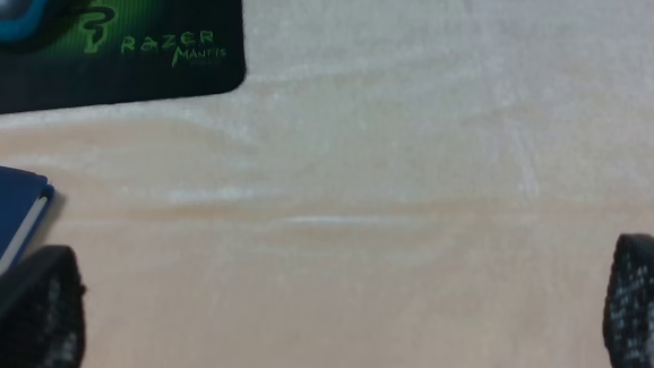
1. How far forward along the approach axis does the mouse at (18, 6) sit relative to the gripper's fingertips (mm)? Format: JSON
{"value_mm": 390}
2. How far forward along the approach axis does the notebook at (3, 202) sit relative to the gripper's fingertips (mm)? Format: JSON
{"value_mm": 269}
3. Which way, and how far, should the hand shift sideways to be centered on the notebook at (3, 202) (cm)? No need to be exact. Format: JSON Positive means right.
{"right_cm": -19}
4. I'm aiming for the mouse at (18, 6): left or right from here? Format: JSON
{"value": "left"}
